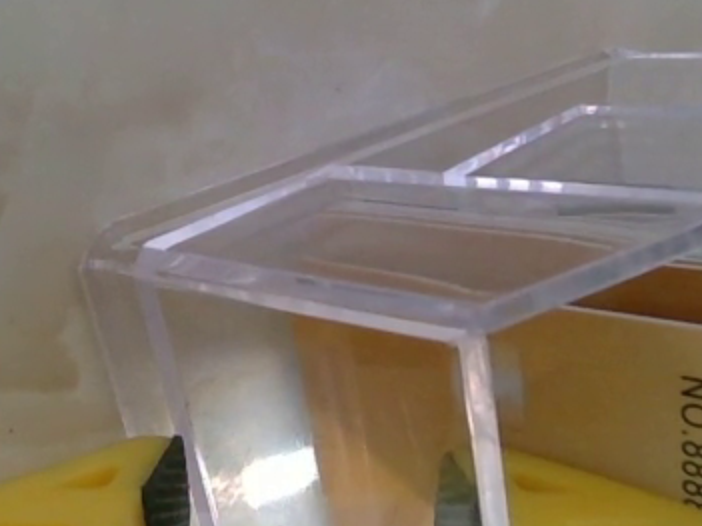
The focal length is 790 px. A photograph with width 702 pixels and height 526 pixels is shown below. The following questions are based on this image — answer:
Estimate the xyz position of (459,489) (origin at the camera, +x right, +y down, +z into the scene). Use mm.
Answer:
(11, 22, 82)

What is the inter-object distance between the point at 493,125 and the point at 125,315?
0.207ft

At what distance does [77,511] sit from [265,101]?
0.173ft

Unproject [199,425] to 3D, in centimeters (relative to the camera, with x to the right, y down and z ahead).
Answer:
(-2.0, 2.1, 10.6)

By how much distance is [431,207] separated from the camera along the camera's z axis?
0.106 metres

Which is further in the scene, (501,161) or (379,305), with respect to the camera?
(501,161)

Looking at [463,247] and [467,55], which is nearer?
[463,247]

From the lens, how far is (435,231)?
98 mm

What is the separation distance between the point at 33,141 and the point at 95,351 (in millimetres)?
27

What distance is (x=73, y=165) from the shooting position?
87mm

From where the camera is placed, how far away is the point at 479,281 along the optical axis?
0.083 metres

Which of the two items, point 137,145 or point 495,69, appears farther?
point 495,69

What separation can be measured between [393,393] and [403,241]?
0.018m

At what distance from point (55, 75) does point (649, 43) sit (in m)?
0.105

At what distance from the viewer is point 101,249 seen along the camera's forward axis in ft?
0.300

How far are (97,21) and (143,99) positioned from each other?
1.0 cm

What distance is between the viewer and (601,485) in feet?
0.265

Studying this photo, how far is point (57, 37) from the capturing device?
82 mm

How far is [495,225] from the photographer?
97mm

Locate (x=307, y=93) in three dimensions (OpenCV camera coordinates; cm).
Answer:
(-0.6, -2.2, 10.2)

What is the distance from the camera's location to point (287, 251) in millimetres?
97
